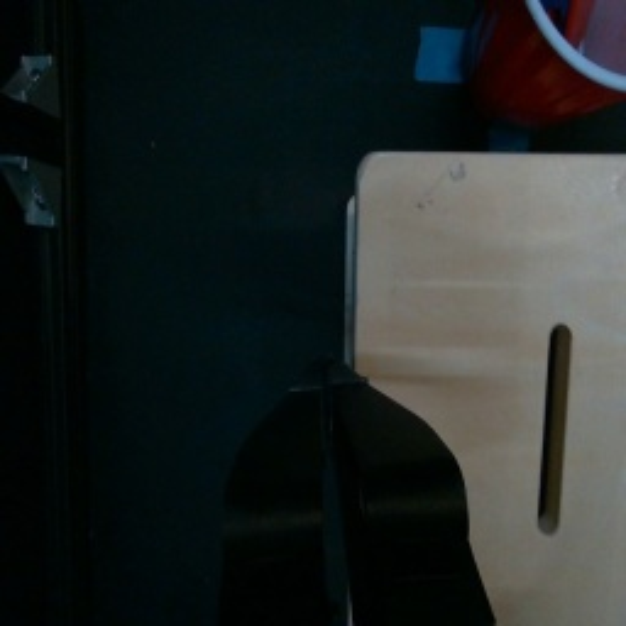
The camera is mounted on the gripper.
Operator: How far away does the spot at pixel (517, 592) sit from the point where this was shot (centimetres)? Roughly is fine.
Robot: 16 centimetres
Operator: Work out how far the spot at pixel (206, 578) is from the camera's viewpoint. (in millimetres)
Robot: 342 millimetres
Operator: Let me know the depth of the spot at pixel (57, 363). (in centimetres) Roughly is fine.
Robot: 31 centimetres
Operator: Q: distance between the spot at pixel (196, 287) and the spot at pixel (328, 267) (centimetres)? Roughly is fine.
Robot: 11 centimetres
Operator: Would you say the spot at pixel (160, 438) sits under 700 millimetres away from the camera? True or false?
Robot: true
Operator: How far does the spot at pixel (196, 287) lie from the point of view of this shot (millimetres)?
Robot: 322 millimetres
